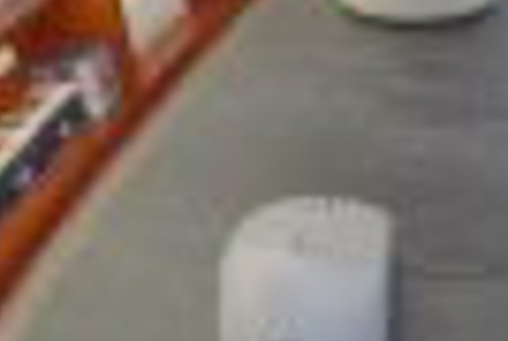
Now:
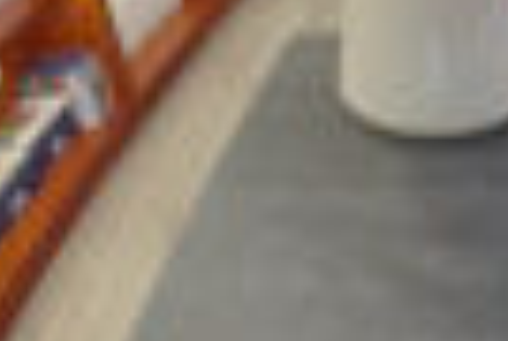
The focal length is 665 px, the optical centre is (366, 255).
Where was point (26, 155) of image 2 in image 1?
[34, 134]
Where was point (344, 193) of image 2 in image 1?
[339, 52]
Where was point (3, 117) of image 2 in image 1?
[14, 101]
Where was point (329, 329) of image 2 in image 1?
[323, 122]
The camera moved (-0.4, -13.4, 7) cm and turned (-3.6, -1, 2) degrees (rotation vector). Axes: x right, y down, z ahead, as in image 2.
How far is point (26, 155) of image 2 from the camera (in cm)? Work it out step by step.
In image 1: (34, 134)
Lens distortion: too large to triangulate
Depth ≈ 147.5 cm
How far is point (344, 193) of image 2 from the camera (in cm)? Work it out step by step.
In image 1: (339, 52)
Lens distortion: too large to triangulate
Depth ≈ 36.7 cm
